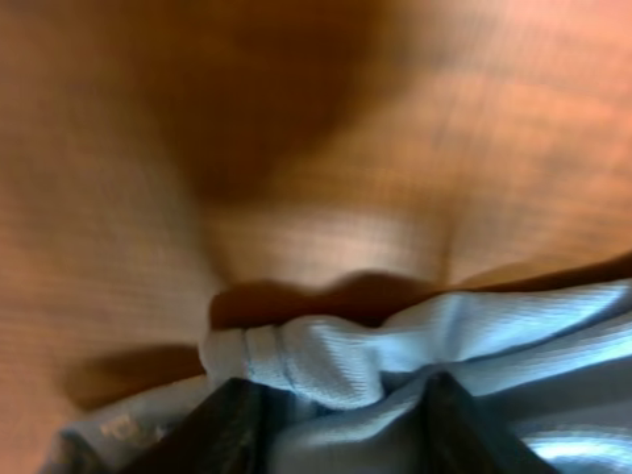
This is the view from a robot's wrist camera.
Q: The dusty blue garment at pixel (616, 366) sideways from the fingers: how far? I need it in centimetres. Count right as positive.
A: 5.9
Q: In the end effector's frame, where vertically is the dusty blue garment at pixel (616, 366) compared with the gripper's line of pointing? I need it in centimetres. Use signs: + is down.
A: -0.8
Q: Let me know the depth of the dusty blue garment at pixel (616, 366). I need it in centimetres.
A: 9.1
